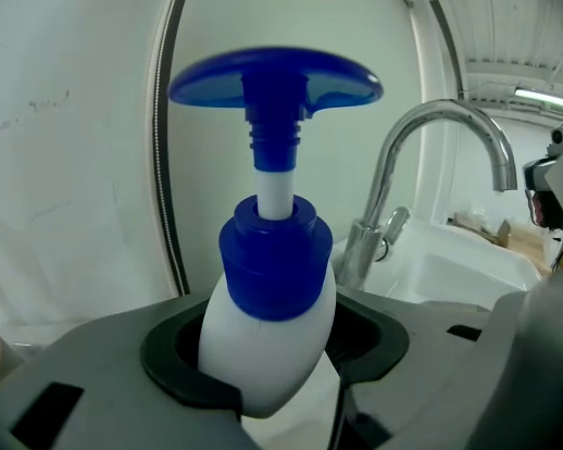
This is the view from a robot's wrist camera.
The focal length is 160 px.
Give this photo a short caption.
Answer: A gripper holds a white and blue pump bottle near a sink.
need distance the spot at pixel column 164, row 123 to the tap near column 378, row 184
In metres, please. Format: JSON
Answer: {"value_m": 0.310}
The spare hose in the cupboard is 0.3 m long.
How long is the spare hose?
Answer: 0.3 m
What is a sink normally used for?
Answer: Washing things with water
Which has the larger depth value, the spot at pixel column 188, row 62 or the spot at pixel column 318, row 117? Format: JSON
Answer: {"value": "spot at pixel column 318, row 117"}
Are the camera and the spot at pixel column 207, row 116 less than 0.42 m apart? Format: JSON
Answer: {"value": true}
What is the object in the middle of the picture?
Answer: It is a white pump bottle with a blue top.
Find the depth of the tap near column 378, row 184. In metres, please. Format: JSON
Answer: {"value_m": 0.179}
